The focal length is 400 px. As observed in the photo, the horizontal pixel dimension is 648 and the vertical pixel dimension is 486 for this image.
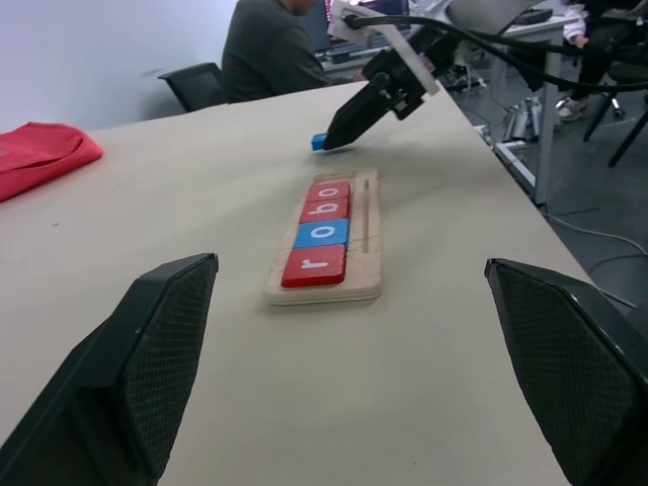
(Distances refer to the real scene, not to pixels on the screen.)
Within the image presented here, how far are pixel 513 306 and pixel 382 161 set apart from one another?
0.29 m

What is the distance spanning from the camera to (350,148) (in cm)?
40.7

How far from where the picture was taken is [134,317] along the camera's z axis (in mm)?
66

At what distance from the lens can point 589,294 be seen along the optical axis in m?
0.07

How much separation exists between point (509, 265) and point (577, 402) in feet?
0.11

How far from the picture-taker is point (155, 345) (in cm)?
6.7

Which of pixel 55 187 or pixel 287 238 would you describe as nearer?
pixel 287 238

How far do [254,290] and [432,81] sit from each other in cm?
21.9

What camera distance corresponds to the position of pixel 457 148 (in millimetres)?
356

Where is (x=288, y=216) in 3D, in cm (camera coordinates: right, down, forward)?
(-2.7, -2.2, 30.2)

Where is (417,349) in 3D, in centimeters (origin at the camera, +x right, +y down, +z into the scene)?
(3.9, 4.3, 16.6)

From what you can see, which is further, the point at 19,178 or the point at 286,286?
the point at 19,178

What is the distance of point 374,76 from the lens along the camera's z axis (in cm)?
34.3

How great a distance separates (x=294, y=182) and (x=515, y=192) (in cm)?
18.0

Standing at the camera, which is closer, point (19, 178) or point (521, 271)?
point (521, 271)

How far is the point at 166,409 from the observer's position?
0.07m

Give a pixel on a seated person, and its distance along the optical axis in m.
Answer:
[274,46], 0.949 m

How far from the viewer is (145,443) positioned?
64mm
